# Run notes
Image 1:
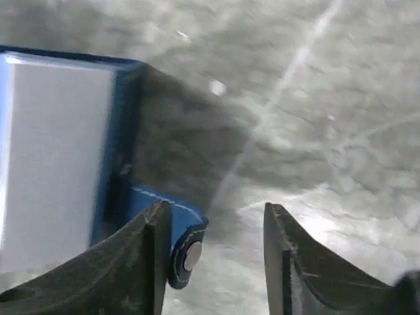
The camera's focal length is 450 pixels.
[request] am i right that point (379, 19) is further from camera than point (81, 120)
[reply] No.
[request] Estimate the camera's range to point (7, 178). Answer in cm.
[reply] Approx. 20.5 centimeters.
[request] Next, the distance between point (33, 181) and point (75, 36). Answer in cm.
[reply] Approx. 9.0 centimeters.
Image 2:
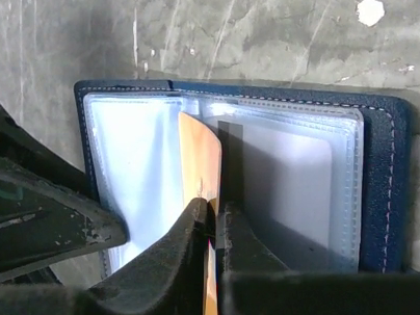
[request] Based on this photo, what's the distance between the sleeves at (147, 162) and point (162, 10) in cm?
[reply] Approx. 6.2 centimeters.
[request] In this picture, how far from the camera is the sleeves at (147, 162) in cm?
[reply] Approx. 18.9 centimeters.
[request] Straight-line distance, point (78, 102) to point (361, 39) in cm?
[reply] Approx. 14.7 centimeters.
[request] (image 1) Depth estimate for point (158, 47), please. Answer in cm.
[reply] Approx. 22.4 centimeters.
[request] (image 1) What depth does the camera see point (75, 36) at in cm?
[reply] Approx. 25.4 centimeters.
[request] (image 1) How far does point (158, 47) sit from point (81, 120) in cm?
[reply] Approx. 5.3 centimeters.
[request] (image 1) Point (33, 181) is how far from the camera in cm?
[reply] Approx. 20.9 centimeters.
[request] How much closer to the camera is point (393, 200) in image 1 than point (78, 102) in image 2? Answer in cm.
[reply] 4.6 centimeters.
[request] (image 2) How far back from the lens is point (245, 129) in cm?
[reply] Approx. 14.8 centimeters.
